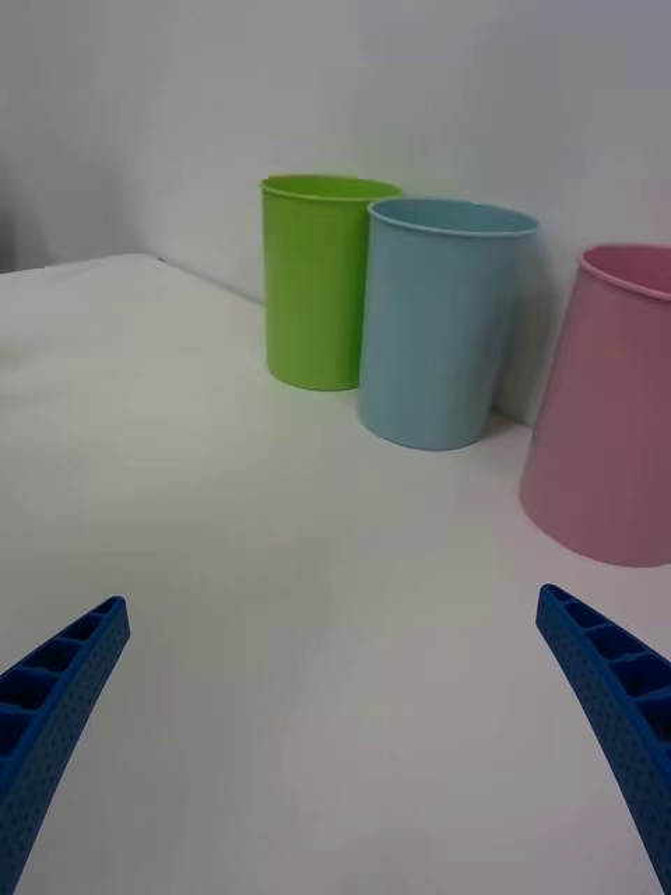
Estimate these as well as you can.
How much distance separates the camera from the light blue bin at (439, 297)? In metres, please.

0.497

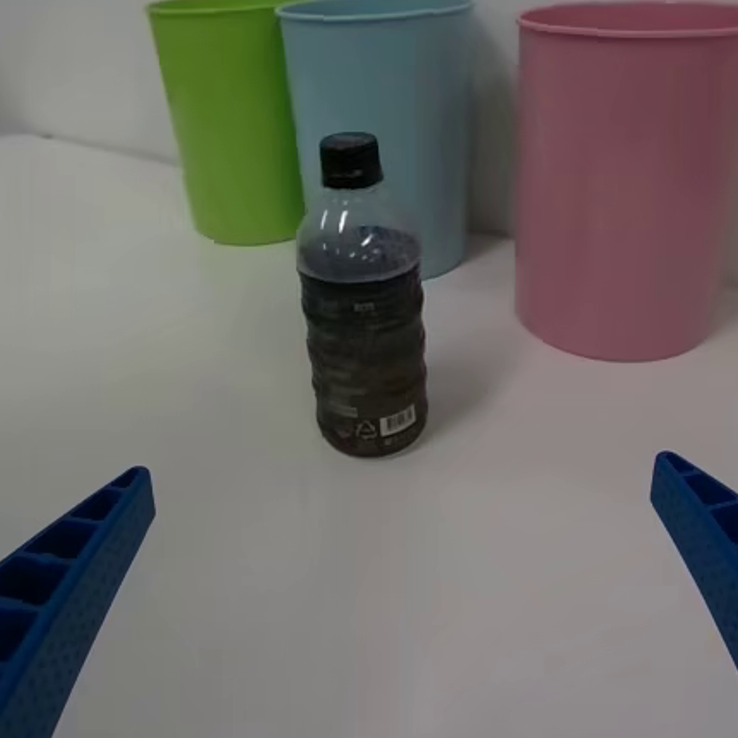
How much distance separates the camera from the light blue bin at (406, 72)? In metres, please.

0.510

